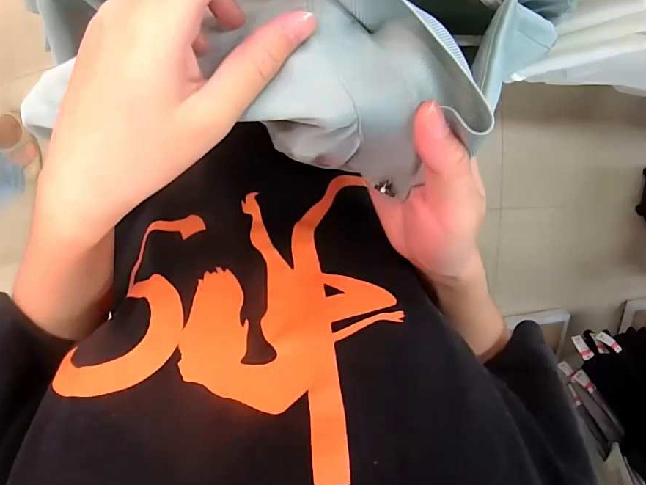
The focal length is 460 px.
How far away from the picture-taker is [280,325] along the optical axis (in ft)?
0.799

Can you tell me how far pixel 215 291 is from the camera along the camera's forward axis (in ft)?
0.796

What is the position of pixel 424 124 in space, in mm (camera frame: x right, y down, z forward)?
(38, -44, 161)

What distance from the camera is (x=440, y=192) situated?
0.179 metres

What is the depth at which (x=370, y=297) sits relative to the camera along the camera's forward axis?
23.9cm

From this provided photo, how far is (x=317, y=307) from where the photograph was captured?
246 millimetres

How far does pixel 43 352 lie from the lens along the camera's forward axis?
0.742 feet

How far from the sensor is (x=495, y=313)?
31.5 cm

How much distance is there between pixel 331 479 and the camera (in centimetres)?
17.5

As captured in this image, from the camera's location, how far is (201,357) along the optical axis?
0.205 m
